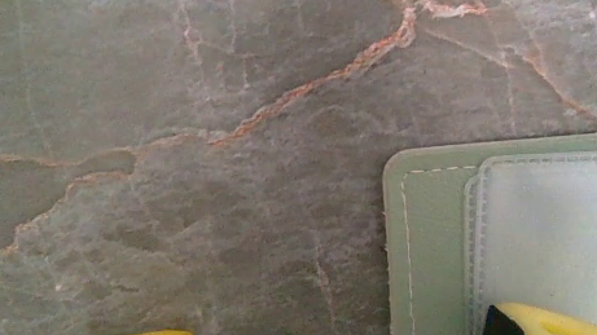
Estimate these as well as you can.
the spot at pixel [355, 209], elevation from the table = 0.00 meters.
